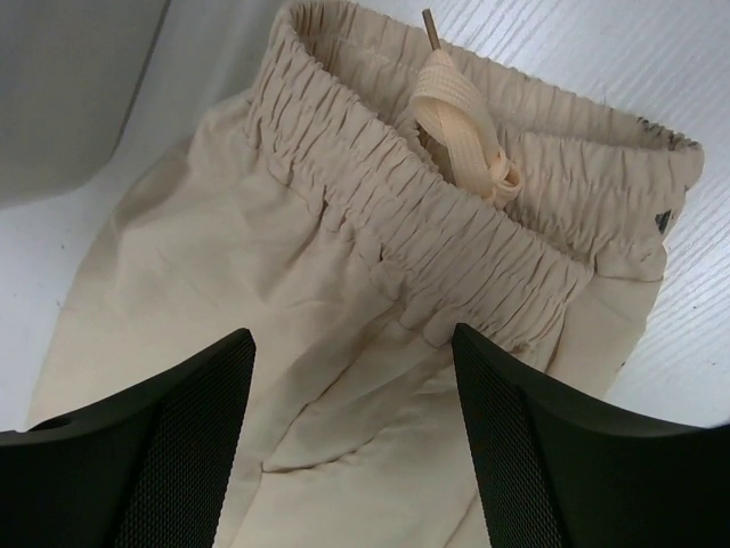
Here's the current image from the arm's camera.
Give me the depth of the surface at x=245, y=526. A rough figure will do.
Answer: 225 mm
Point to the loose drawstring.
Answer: x=462, y=127
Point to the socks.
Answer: I can't spot any socks.
